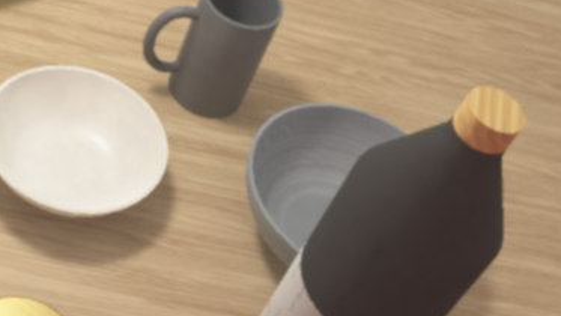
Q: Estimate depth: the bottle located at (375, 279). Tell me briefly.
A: 0.580m from the camera.
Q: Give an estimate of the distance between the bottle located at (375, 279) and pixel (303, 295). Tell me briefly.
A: I get 0.064m.
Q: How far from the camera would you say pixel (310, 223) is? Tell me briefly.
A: 0.866m.
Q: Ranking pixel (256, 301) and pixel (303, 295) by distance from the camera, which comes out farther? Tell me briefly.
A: Pixel (256, 301).
